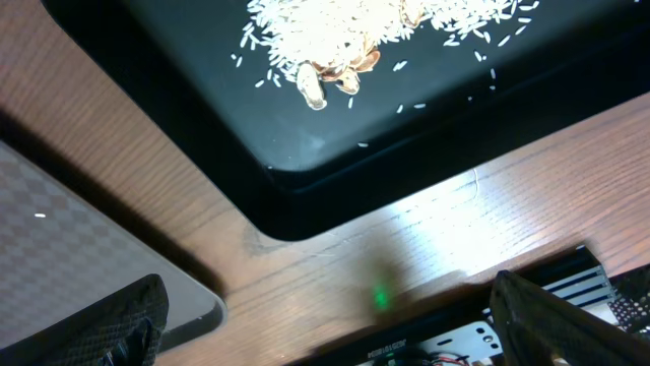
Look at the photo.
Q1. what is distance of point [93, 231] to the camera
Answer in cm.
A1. 26.3 cm

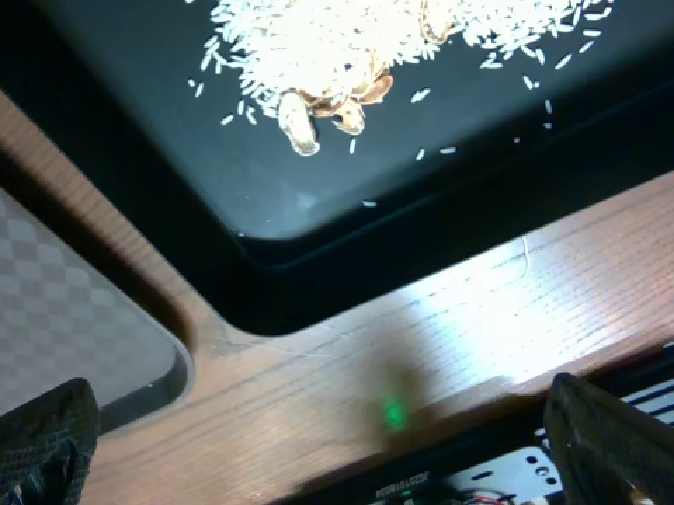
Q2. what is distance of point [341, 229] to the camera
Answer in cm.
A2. 22.6 cm

